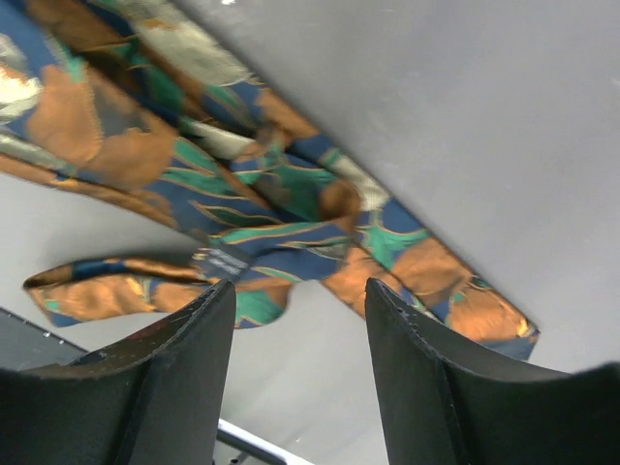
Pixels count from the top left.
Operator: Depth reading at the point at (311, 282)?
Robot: 9.5 inches
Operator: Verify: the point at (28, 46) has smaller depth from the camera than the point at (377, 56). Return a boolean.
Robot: true
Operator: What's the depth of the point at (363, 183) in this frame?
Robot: 8.0 inches
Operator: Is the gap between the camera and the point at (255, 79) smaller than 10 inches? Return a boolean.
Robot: true
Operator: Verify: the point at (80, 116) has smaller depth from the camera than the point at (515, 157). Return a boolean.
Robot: true
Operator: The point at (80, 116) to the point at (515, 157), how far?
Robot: 8.2 inches
